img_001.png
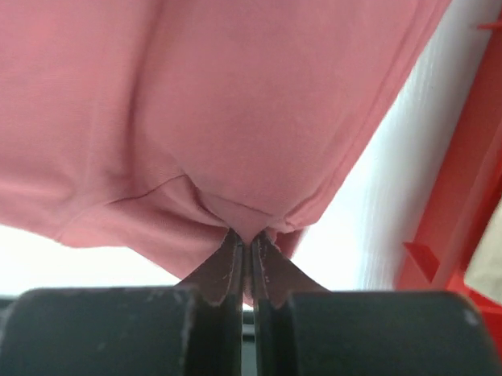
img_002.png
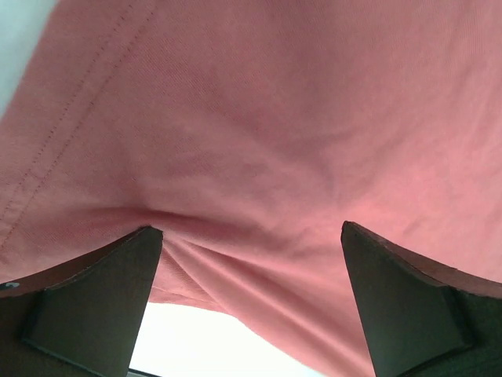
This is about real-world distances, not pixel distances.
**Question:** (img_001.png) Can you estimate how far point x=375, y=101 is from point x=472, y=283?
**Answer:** That's roughly 101 millimeters.

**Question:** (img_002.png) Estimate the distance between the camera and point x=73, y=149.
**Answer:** About 115 millimeters.

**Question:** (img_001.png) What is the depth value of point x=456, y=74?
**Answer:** About 192 millimeters from the camera.

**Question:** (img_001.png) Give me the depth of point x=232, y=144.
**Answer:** About 169 millimeters.

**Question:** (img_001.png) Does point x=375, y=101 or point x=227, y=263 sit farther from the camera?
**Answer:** Probably point x=375, y=101.

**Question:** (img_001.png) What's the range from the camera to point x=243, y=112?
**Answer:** About 166 millimeters.

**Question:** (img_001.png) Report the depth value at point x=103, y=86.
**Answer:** 171 millimeters, roughly.

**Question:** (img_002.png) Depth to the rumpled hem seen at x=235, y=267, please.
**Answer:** Roughly 176 millimeters.

